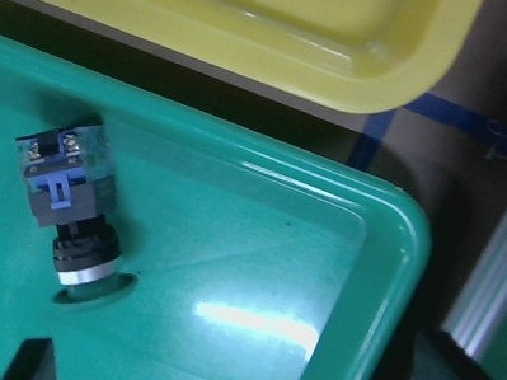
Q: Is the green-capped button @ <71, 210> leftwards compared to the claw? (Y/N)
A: Y
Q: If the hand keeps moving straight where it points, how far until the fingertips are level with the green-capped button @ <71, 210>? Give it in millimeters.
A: about 87 millimeters
